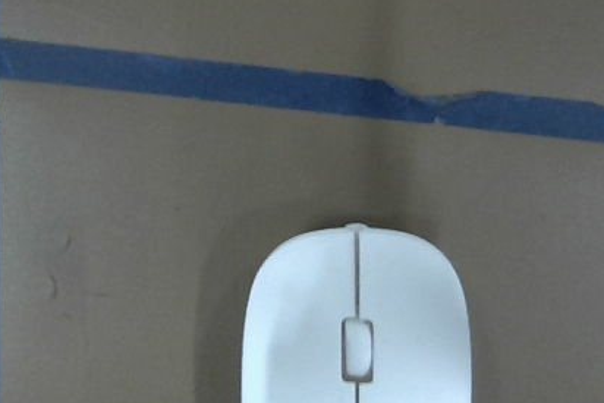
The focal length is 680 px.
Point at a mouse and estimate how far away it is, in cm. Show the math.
Pixel: (356, 361)
Endpoints: (242, 378), (471, 378)
Span in pixels = 471 - 242 = 229 px
Physical span ≈ 5.6 cm
Distance = focal length * physical span / span in pixels = 680 * 5.6 / 229 = 16.6 cm
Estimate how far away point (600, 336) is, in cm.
18.8
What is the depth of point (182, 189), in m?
0.18
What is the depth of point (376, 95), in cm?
17.3
